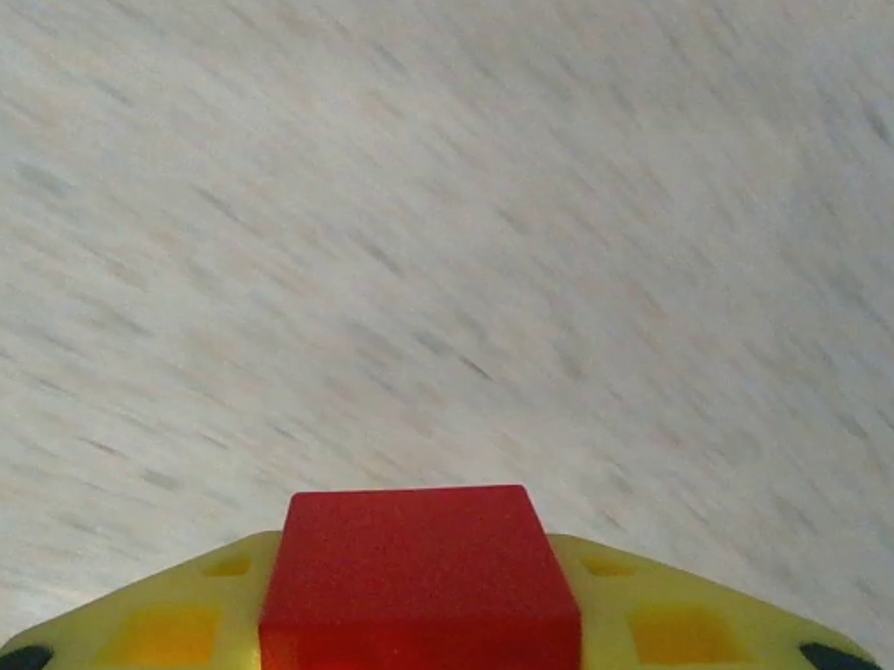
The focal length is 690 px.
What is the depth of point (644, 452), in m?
0.16
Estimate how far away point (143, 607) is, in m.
0.07
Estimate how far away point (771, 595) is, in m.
0.16
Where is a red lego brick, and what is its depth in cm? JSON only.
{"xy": [420, 612], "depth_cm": 6.4}
